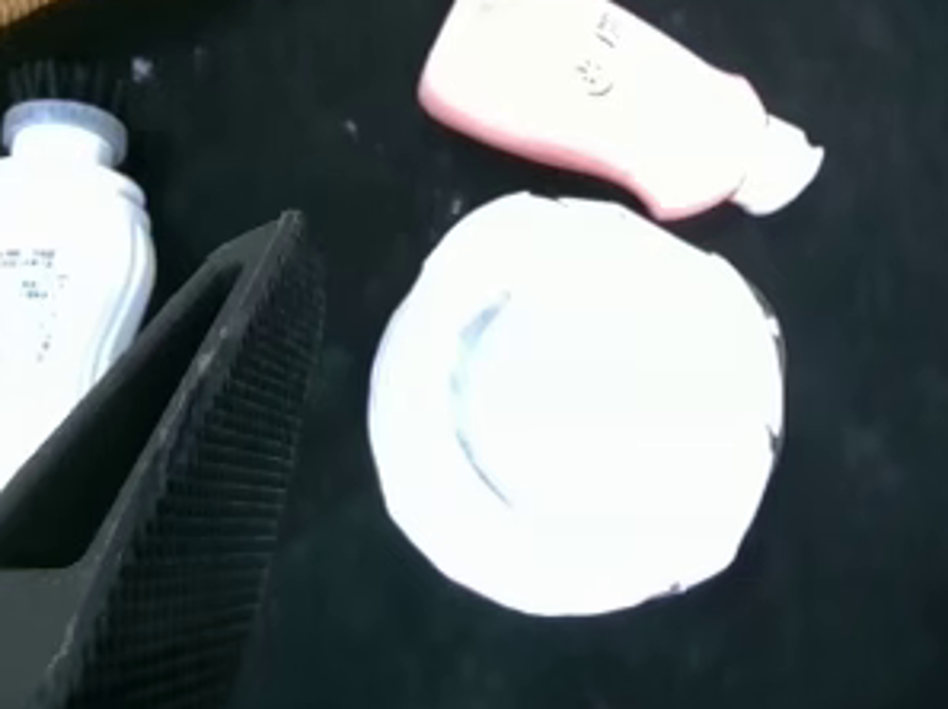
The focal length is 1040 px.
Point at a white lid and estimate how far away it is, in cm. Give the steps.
Location: (786, 161)
Opposite edges: (764, 211), (800, 129)
Apparent size = √((800 − 764)² + (211 − 129)²) = 90 px
Real size ≈ 2.7 cm
Distance = focal length × real size ÷ apparent size = 1040 × 2.7 ÷ 90 = 31.2 cm
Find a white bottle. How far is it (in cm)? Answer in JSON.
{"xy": [49, 237], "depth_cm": 21.8}
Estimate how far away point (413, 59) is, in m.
0.30
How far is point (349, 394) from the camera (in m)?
0.26
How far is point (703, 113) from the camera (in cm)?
29.3
